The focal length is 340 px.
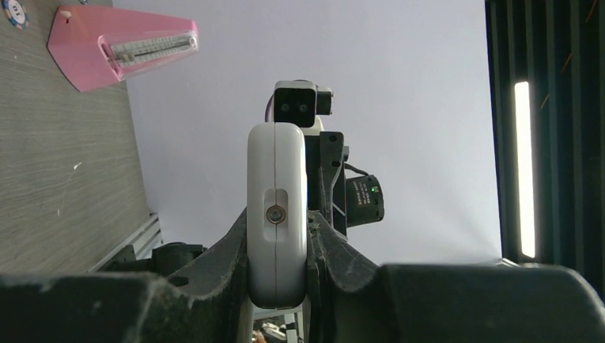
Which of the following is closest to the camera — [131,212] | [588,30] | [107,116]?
[107,116]

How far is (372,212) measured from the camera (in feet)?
1.276

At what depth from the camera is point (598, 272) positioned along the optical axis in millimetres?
2023

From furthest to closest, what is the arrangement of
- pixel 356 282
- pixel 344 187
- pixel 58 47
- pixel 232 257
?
pixel 58 47 → pixel 344 187 → pixel 232 257 → pixel 356 282

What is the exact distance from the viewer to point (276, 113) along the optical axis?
1.109ft

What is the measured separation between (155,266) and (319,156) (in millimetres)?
375

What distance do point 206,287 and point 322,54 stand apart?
2.800ft

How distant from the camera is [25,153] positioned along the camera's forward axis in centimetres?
38.3

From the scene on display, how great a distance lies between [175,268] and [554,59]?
2313 millimetres

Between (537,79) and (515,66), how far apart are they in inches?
8.31

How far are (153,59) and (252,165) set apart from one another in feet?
1.702

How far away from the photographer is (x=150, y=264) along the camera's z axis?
545 mm

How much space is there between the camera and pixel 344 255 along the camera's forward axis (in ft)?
0.295

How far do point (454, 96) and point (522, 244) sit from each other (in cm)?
208.7

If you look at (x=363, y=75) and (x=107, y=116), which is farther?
(x=363, y=75)

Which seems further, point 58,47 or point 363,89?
point 363,89

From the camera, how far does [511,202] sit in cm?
256.5

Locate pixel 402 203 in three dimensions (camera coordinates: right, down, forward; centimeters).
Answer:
(27.0, 8.7, 93.2)

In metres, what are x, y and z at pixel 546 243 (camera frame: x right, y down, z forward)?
(1.606, 0.475, 2.293)

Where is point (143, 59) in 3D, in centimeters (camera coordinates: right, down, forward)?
(-25.2, -17.6, 52.7)

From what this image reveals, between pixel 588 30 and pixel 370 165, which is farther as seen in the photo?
pixel 588 30

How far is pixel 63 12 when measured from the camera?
0.483m

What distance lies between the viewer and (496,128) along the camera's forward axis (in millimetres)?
2596
